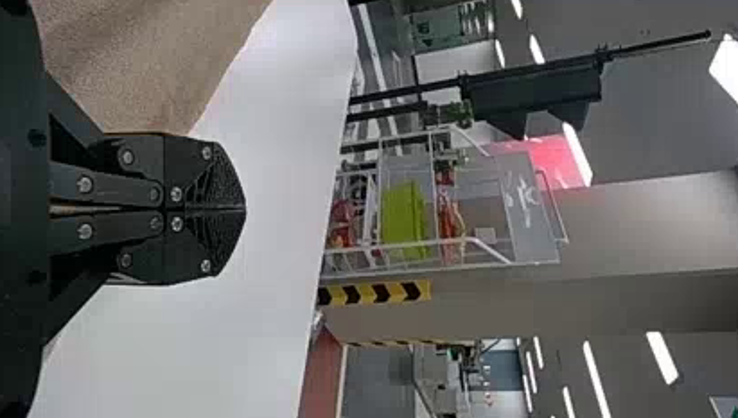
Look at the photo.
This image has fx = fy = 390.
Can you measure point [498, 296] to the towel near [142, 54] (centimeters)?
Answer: 236.2 centimeters.
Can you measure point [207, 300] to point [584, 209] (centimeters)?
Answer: 254.2 centimeters.
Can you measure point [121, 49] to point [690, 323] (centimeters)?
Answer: 317.9 centimeters.
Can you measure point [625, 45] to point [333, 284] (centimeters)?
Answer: 354.3 centimeters.
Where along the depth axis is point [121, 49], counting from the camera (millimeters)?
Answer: 272 millimeters.
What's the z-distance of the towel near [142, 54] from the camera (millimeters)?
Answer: 290 millimeters.
